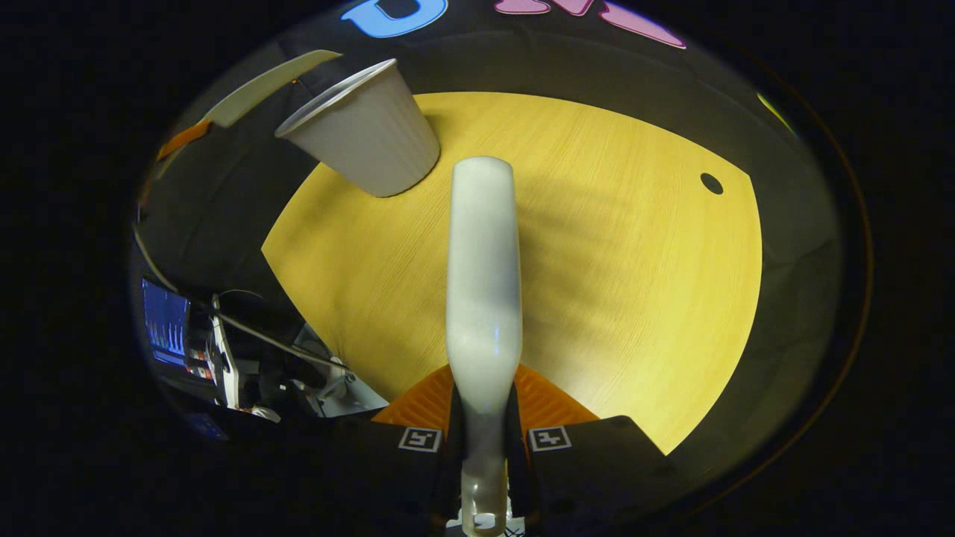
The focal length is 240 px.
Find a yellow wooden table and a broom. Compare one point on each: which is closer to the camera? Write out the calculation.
Yellow wooden table: pixel (634, 261), depth ≈ 22.6 cm
Broom: pixel (483, 261), depth ≈ 9.6 cm
Depths: 9.6 < 22.6
Closer: broom
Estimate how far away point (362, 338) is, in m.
0.29
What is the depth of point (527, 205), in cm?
26.3
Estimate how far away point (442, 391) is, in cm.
10.4
